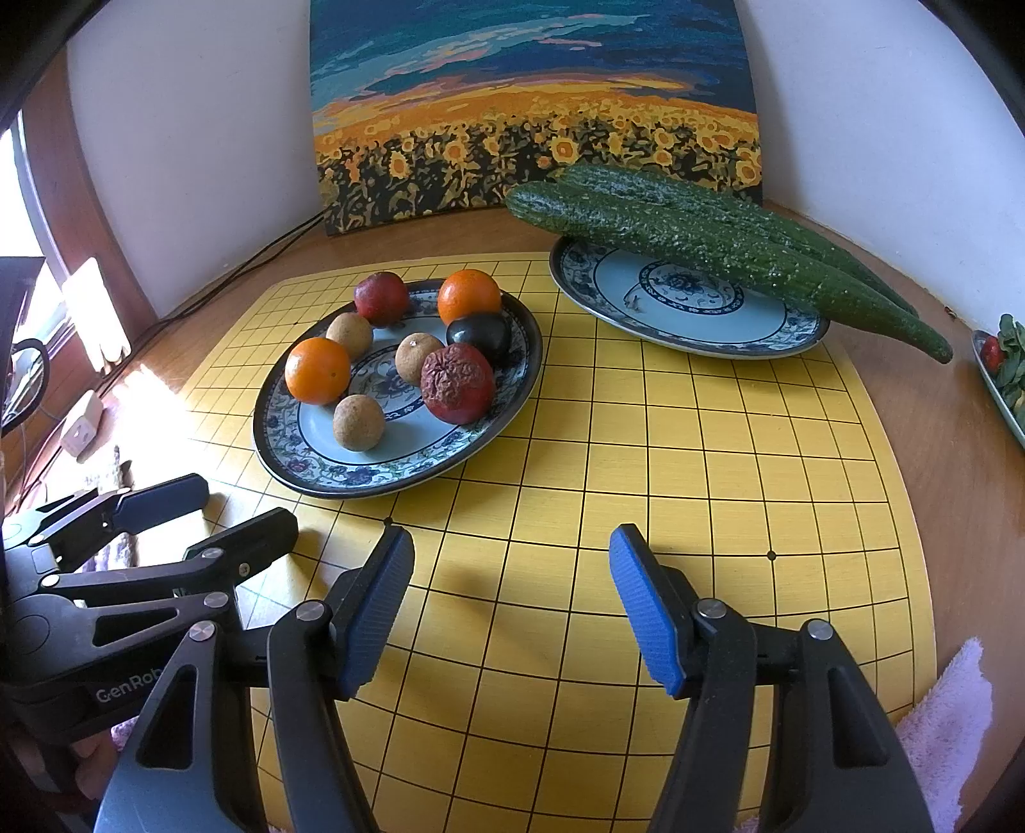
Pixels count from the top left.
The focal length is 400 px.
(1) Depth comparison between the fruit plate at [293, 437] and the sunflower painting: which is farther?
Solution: the sunflower painting
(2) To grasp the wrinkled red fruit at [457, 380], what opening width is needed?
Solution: 28 mm
